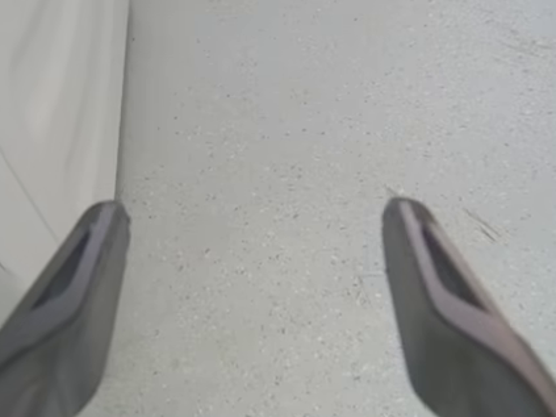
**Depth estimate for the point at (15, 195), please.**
approx. 35.3 cm

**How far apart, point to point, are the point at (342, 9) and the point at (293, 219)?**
approx. 27.2 cm

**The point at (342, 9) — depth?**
approx. 69.0 cm

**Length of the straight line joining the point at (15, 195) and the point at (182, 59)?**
approx. 34.6 cm

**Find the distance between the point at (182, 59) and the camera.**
approx. 66.3 cm

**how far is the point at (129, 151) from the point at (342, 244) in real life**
approx. 21.8 cm

